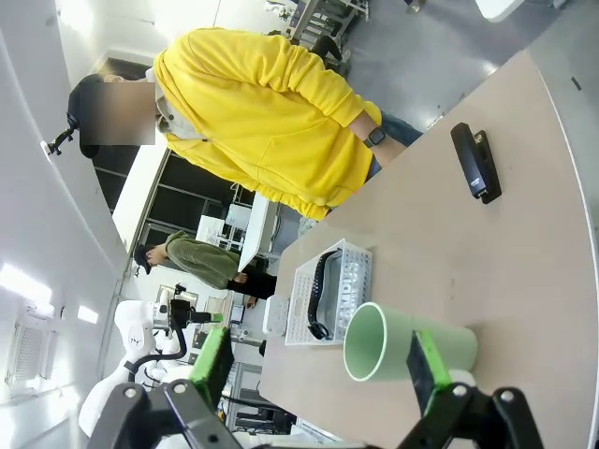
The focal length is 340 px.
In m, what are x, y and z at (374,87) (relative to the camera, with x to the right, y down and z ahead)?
(0.753, -1.453, 3.131)

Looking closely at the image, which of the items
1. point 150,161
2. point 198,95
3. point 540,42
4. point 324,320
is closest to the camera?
point 324,320

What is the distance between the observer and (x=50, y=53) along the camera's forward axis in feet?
5.443

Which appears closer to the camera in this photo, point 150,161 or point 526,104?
point 526,104

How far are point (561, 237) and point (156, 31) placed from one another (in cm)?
512.3

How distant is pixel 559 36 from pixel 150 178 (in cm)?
580.1

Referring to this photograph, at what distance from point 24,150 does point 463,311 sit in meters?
2.552

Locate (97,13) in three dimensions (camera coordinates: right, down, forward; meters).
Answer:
(-2.398, -2.596, 2.890)

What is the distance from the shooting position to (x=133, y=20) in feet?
11.331

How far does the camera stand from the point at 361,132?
752 mm

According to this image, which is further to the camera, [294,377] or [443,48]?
[443,48]

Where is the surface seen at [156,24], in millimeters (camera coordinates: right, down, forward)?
(-1962, -2845, 3737)

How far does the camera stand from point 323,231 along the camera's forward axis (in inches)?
39.92

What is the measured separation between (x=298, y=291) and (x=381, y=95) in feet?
8.523

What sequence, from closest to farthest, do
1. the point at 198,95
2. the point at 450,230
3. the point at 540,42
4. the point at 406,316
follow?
the point at 406,316 < the point at 450,230 < the point at 198,95 < the point at 540,42

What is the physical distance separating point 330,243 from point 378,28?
3.586m

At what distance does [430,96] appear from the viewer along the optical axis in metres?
2.146

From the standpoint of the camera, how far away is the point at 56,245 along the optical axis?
97.55 inches

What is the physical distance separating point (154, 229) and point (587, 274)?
6.022 meters

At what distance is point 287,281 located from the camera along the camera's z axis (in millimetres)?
1222

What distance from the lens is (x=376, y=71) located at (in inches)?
125.52

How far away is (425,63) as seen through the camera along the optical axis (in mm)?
2291

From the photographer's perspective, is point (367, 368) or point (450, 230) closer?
point (367, 368)
